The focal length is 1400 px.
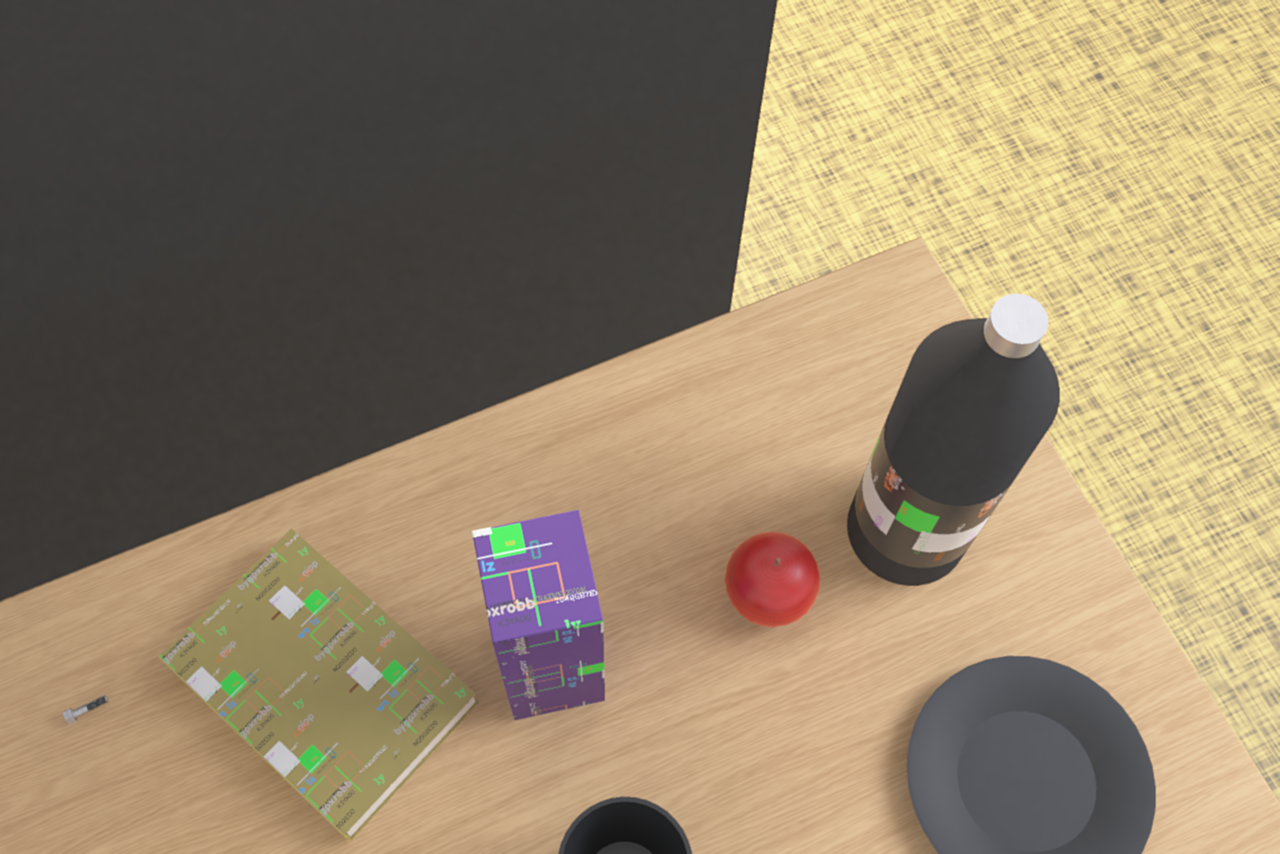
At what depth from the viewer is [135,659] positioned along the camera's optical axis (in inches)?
38.07

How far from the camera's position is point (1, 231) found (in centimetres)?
106.8

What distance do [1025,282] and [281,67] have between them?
3.815 feet

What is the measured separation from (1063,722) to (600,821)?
0.327 meters

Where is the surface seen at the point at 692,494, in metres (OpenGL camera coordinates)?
(0.038, -0.049, -1.026)

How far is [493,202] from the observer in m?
1.317

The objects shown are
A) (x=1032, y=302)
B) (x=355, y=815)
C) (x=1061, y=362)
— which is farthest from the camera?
(x=1061, y=362)

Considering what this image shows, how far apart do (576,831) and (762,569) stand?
212 millimetres

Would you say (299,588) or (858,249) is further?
(858,249)

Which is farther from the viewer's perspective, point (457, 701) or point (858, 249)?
point (858, 249)

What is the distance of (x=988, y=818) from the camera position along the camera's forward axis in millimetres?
927

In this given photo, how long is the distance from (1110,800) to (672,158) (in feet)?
2.435

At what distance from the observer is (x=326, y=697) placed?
933 millimetres

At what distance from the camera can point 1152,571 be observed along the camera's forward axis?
1.725m

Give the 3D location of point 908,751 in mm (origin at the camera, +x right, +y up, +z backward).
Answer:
(179, -217, -934)

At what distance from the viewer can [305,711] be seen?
92.9 centimetres

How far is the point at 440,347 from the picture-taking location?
1.509 metres
